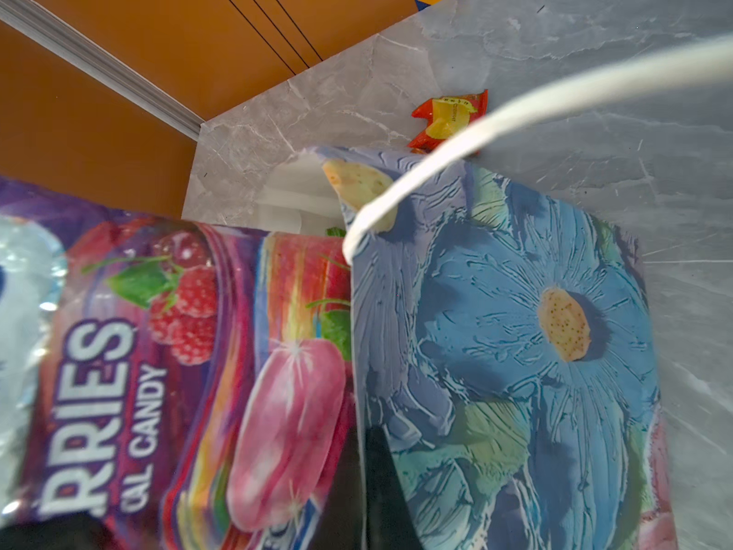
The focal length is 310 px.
What is the distance between the spot at <725, 360> and the floral paper bag at <506, 357>, measured point to point in centimetres?
23.8 centimeters.
What is the distance between the spot at <189, 309> and the spot at <166, 436>, measured point to point in centimetres?
2.7 centimeters.
What is the distance between the spot at <265, 104> and the spot at <74, 296>, measured point to point in centimetres?
68.9 centimeters.
What is the distance between the spot at <195, 187> and the spot at <566, 356>, measured point to point in centimetres?
79.3 centimeters.
is the floral paper bag at <506, 357> closer than 6.2 centimeters to the camera
Reply YES or NO.
NO.
